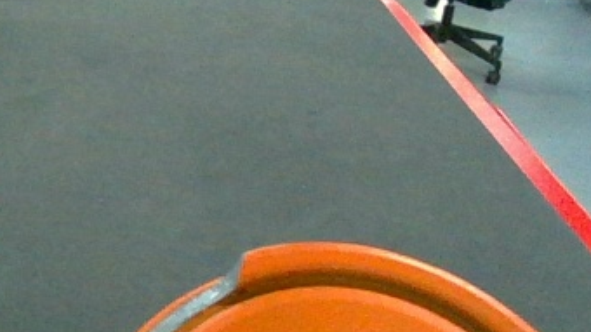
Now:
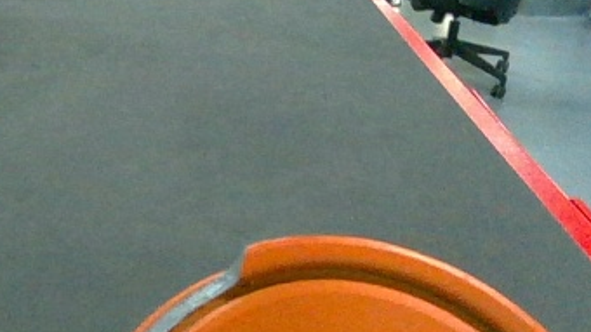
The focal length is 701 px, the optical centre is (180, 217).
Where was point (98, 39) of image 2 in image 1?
[95, 46]
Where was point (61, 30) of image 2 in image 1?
[55, 36]
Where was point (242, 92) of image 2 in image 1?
[253, 110]
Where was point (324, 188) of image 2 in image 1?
[350, 228]
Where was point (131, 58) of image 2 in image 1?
[131, 69]
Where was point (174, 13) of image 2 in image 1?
[174, 15]
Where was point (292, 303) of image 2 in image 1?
moved
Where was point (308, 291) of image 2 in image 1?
moved
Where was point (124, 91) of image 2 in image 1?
[126, 109]
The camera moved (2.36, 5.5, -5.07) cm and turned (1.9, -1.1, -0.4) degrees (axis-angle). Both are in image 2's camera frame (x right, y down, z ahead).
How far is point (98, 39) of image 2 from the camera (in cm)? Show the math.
Match in image 1: (95, 46)
Lens distortion: small
Corrected for the turn = (95, 46) rotated by (-1.9, 1.1, 0.4) degrees = (110, 70)
Parallax in y = 70 − 39 = 31 px
Pixels from centre = 70 − 217 = -147 px
Depth = (focal length × move down − pixels from centre × move ahead) ÷ parallax = (701 × 5.5 − (-147) × (-5.07)) ÷ 31 = (3855.5 − 745.29) ÷ 31 = 3110.21 ÷ 31 = 100.3 cm
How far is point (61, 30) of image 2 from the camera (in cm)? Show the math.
Match in image 1: (55, 36)
Lens distortion: small
Corrected for the turn = (55, 36) rotated by (-1.9, 1.1, 0.4) degrees = (71, 60)
Parallax in y = 60 − 30 = 30 px
Pixels from centre = 60 − 217 = -157 px
Depth = (focal length × move down − pixels from centre × move ahead) ÷ parallax = (701 × 5.5 − (-157) × (-5.07)) ÷ 30 = (3855.5 − 795.99) ÷ 30 = 3059.51 ÷ 30 = 102.0 cm
